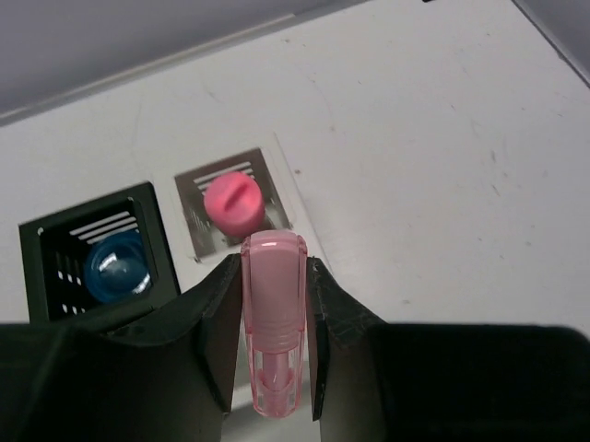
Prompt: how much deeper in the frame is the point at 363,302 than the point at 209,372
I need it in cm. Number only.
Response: 29.2

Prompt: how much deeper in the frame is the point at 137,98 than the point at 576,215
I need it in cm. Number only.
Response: 8.0

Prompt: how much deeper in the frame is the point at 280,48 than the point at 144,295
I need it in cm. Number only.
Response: 23.9

